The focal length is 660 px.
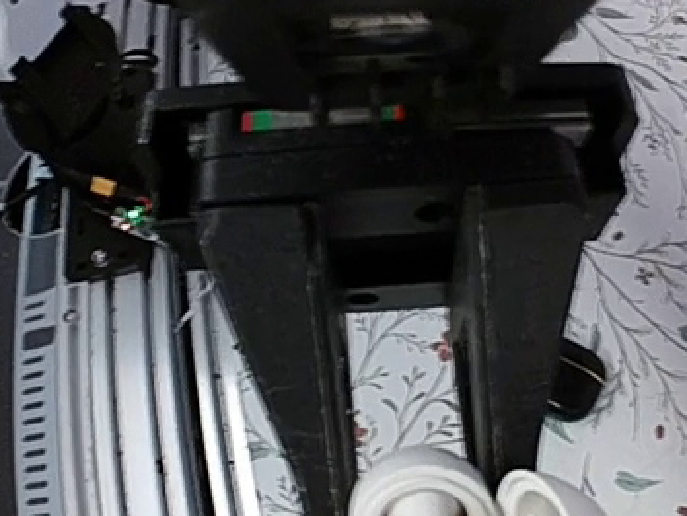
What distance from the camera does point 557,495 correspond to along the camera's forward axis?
89 millimetres

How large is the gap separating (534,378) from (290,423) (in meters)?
0.041

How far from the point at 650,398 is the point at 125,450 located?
323 mm

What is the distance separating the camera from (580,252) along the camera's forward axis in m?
0.108

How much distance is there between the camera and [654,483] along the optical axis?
0.331 meters

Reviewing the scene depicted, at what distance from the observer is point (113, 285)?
0.459m

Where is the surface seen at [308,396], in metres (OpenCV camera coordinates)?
(-0.006, 0.023, 0.109)

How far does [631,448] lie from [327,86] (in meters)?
0.337

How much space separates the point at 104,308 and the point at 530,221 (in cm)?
39.6

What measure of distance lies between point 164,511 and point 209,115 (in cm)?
32.4

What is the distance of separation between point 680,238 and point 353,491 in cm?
36.5

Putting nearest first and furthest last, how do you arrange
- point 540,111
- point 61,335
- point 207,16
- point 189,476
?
point 207,16
point 540,111
point 189,476
point 61,335

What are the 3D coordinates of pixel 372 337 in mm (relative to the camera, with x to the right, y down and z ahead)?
(17, 49, 404)

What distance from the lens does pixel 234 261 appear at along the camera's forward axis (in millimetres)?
111

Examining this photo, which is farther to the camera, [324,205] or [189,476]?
[189,476]

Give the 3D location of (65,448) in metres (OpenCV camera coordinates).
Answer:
(-0.186, 0.125, 0.404)

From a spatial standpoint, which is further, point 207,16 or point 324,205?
point 324,205

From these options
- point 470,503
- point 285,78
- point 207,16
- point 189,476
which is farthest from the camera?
point 189,476

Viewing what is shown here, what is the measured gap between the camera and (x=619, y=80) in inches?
4.65

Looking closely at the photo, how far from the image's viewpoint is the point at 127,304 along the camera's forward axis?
446 millimetres

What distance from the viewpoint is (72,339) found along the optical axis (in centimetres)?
43.9

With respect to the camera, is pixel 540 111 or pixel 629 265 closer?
pixel 540 111

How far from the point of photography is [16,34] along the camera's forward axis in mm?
345
